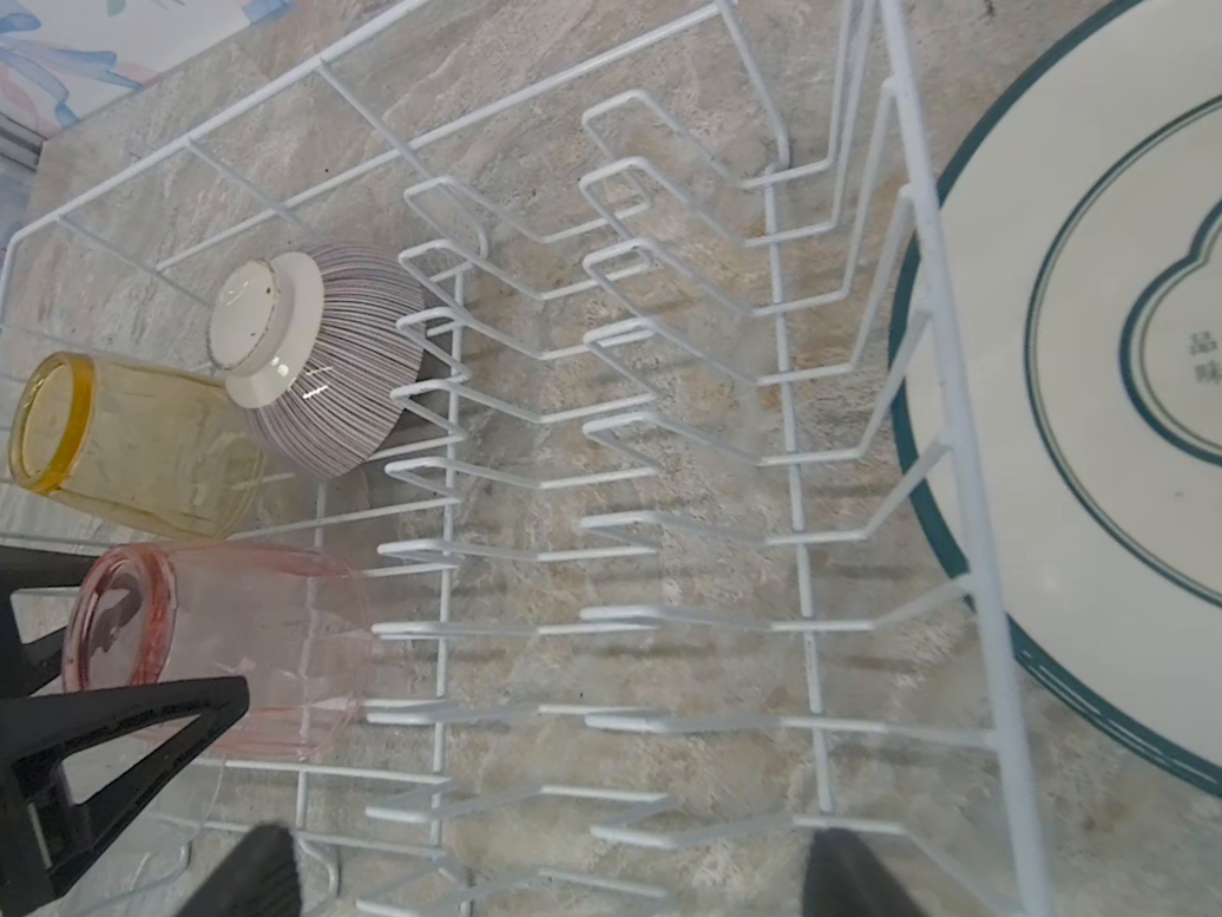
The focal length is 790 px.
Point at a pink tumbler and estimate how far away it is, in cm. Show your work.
Position in the image: (258, 611)
Opposite edges: (66, 632), (375, 660)
Size in pixels = sqrt((375 - 66)^2 + (660 - 632)^2) = 310 px
Physical size: about 12.7 cm
Distance = focal length * physical size / size in pixels = 790 * 12.7 / 310 = 32.4 cm
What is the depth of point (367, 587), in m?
0.382
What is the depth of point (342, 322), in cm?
34.0
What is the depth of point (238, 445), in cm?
39.8
